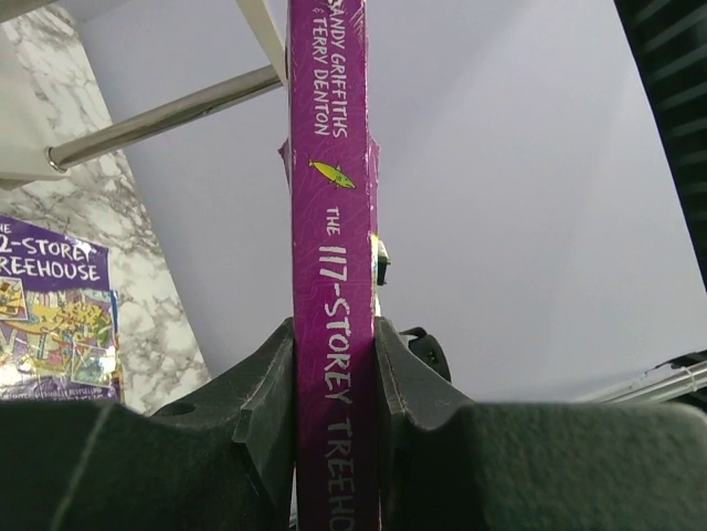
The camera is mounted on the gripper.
[request] The point at (160,24) is how far from the camera in centimeters? Just the number.
[reply] 80.9
[request] Which is at a greater distance from the camera, the point at (204,20) or the point at (451,389)?
[reply] point at (204,20)
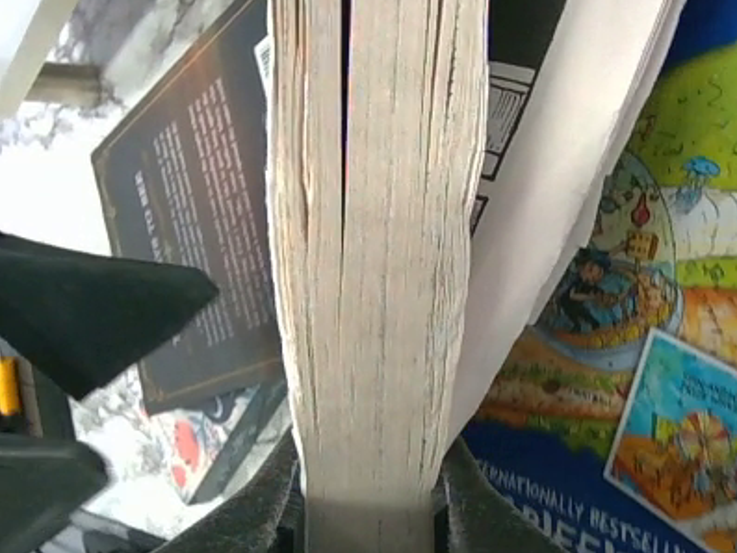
[request] The point at (129,117) is how far from the camera in centimeters? Just the number.
[reply] 37.2
[request] Which is at a greater distance from the camera, the point at (466,544) or the point at (84,80)?
[reply] point at (84,80)
